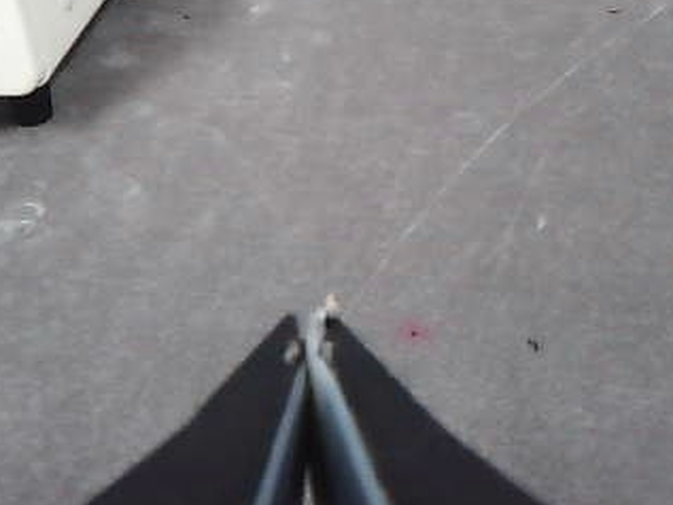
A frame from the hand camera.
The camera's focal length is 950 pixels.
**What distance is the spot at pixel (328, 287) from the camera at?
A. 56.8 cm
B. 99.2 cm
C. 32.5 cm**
C

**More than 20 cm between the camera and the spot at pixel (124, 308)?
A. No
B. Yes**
B

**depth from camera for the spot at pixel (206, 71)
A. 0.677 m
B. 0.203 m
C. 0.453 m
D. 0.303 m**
C

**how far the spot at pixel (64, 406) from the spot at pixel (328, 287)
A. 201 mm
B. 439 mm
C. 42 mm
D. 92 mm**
D

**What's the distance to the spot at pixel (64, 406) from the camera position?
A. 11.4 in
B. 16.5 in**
A

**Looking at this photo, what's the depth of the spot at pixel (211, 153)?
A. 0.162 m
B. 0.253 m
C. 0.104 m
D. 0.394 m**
D

